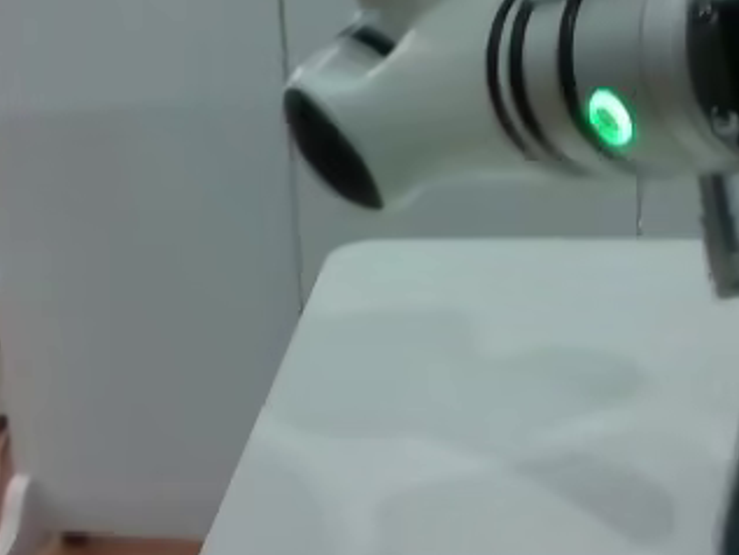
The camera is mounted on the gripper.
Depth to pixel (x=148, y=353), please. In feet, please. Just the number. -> 5.5
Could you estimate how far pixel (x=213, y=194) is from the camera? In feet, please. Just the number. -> 5.1
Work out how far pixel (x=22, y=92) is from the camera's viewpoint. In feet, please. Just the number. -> 5.2
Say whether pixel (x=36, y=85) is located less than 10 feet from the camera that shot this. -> yep
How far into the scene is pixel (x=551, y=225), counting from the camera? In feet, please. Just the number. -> 4.9
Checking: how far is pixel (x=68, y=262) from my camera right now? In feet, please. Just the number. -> 5.4
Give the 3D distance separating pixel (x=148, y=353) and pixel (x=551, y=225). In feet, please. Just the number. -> 1.6
